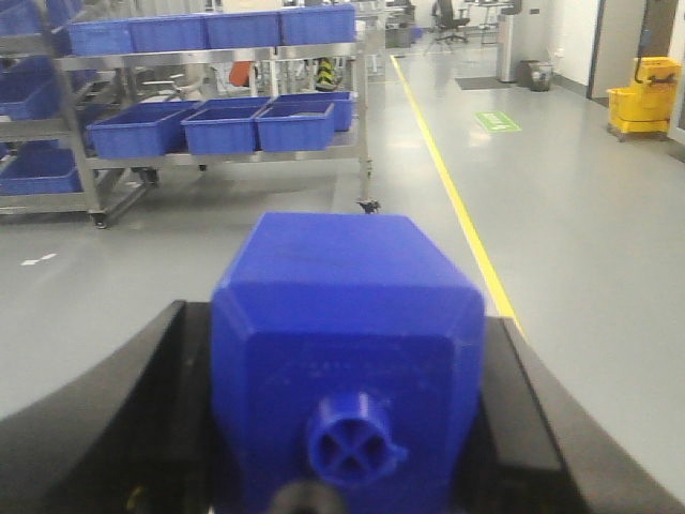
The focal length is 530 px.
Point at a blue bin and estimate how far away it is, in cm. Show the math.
Location: (326, 24)
Endpoints: (281, 27), (354, 22)
Size in the image = sqrt((354 - 281)**2 + (27 - 22)**2) = 73 px
Physical size ~ 33.1 cm
Depth = focal length * physical size / size in the image = 530 * 33.1 / 73 = 240.3 cm
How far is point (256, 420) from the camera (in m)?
0.08
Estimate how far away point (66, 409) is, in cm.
7.2
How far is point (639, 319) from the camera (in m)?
1.79
